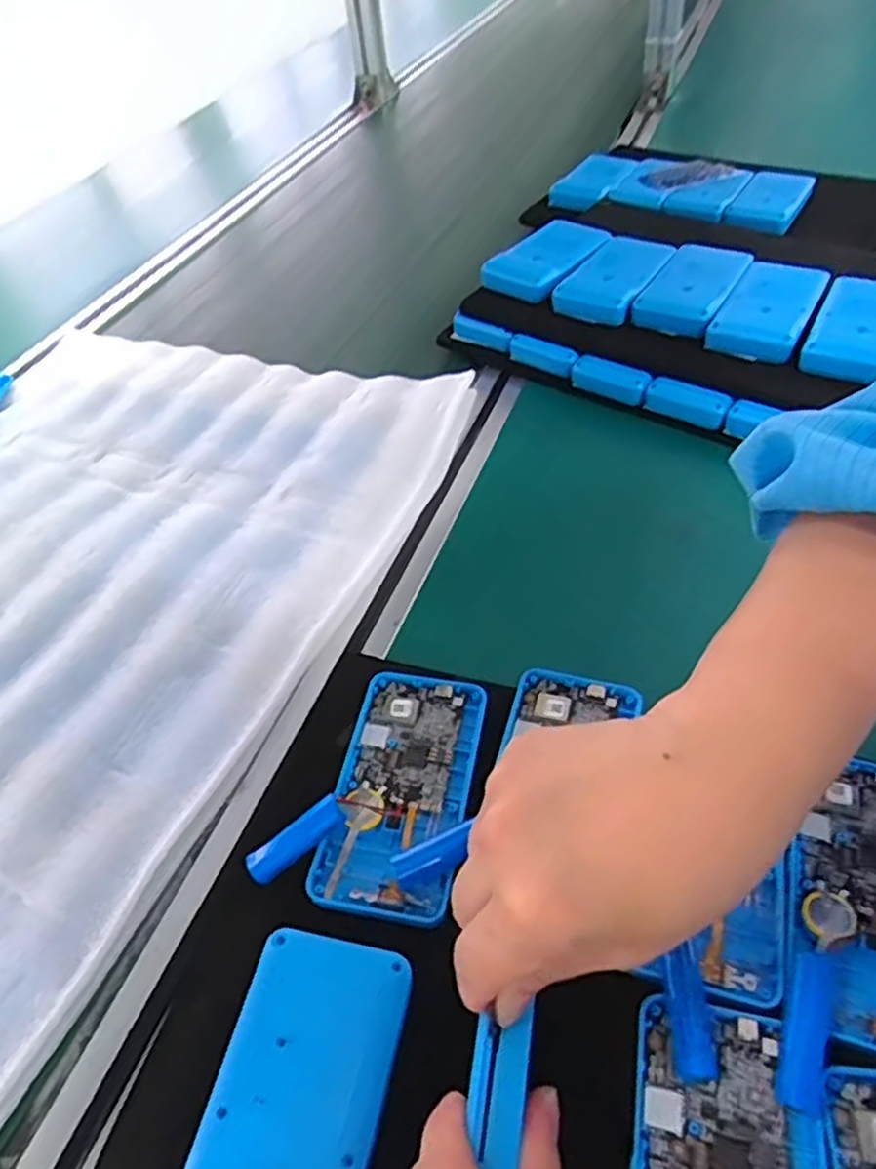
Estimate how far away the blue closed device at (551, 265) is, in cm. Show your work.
Endpoints: (495, 292), (599, 229)
True size ~ 10.8 cm
Size in the image = sqrt((599 - 495)**2 + (292 - 229)**2) = 122 px
Focal length ~ 750 px
Distance from the camera = focal length * true size / size in the image = 750 * 10.8 / 122 = 66.4 cm
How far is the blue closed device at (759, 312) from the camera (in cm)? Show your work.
Endpoints: (789, 265), (740, 359)
True size ~ 8.0 cm
Size in the image = sqrt((789 - 740)**2 + (359 - 265)**2) = 106 px
Distance from the camera = focal length * true size / size in the image = 750 * 8.0 / 106 = 56.6 cm
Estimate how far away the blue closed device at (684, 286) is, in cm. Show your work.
Endpoints: (631, 323), (752, 257)
True size ~ 11.0 cm
Size in the image = sqrt((752 - 631)**2 + (323 - 257)**2) = 138 px
Distance from the camera = focal length * true size / size in the image = 750 * 11.0 / 138 = 59.8 cm
